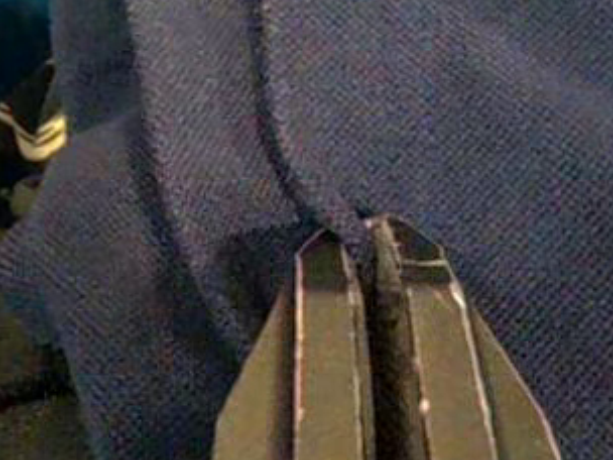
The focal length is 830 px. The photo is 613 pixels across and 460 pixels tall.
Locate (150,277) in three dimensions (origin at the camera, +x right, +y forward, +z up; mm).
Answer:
(-21, 109, -6)

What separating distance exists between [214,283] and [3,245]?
3.5 centimetres

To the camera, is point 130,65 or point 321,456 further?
point 130,65

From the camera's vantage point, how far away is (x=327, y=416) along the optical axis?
0.074 meters

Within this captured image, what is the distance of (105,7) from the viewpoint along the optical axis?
125 millimetres

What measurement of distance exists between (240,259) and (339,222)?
0.046 feet

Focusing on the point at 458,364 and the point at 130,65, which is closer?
the point at 458,364

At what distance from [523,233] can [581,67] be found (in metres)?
0.028

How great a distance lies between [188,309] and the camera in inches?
4.19

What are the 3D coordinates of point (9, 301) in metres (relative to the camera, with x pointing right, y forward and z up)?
(-0.042, 0.116, -0.010)

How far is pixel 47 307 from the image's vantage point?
0.372ft

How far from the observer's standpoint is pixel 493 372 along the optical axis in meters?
0.079

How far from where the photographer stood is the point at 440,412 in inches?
2.91

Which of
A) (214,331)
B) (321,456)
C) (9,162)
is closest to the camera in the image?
(321,456)

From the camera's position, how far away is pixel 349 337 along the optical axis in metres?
0.082

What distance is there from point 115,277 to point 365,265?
35 millimetres

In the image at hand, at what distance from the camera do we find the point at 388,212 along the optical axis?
0.347 ft

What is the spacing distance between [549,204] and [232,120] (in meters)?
0.044

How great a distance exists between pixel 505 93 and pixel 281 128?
0.032 metres

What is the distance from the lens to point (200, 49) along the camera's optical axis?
0.115 metres

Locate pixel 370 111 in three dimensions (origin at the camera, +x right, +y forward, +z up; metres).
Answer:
(0.009, 0.110, 0.016)

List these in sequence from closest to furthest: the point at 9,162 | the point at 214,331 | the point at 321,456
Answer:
the point at 321,456 < the point at 214,331 < the point at 9,162

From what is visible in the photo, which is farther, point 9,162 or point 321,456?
point 9,162
